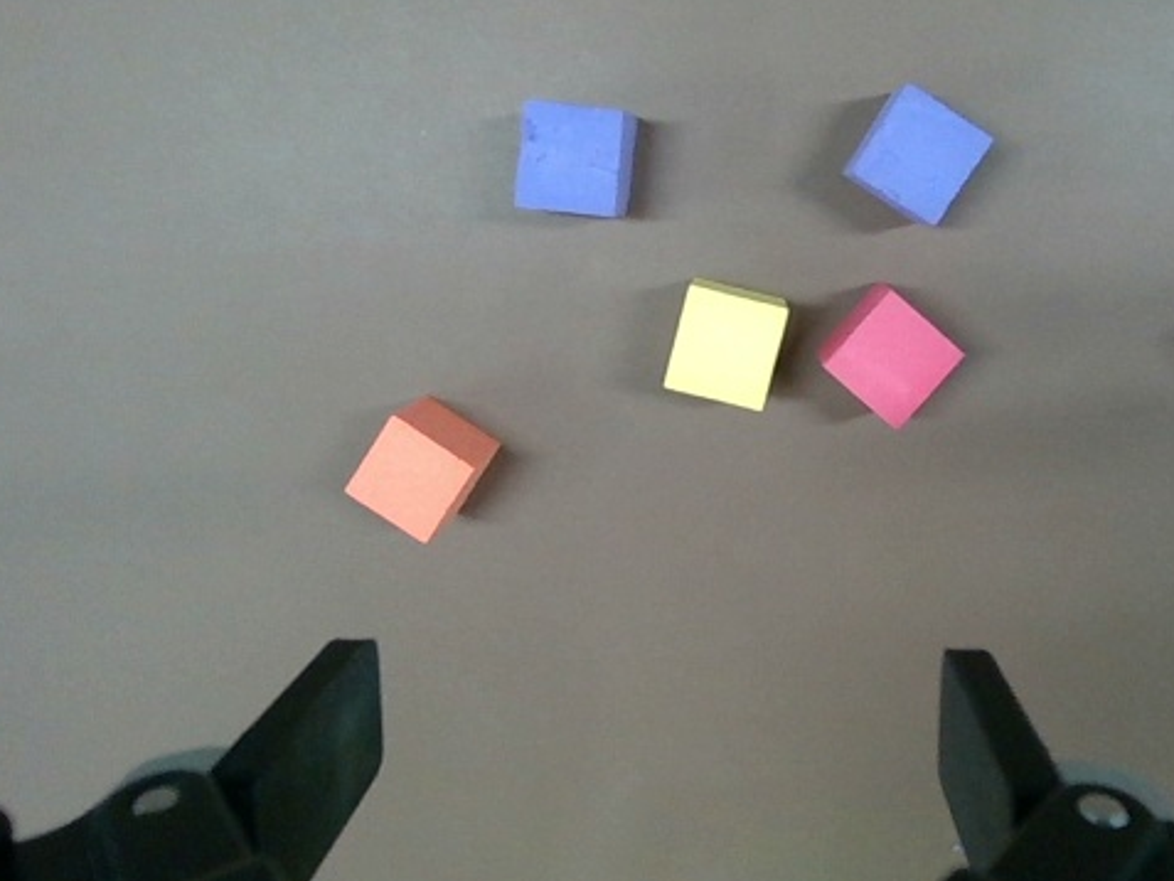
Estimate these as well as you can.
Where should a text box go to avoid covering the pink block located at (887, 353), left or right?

left

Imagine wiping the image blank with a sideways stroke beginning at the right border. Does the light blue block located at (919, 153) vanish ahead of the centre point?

yes

